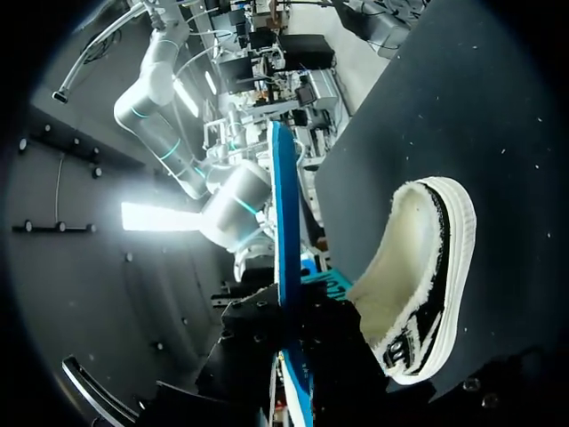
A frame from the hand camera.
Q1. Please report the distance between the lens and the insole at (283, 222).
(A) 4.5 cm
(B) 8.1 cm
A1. B

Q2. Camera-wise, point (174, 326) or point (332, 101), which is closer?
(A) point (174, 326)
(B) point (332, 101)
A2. B

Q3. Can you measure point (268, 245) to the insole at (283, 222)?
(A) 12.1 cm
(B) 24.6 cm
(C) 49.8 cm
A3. B

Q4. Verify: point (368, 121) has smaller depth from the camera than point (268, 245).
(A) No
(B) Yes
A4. B

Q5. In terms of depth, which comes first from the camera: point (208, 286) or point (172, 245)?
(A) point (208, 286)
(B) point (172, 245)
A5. B

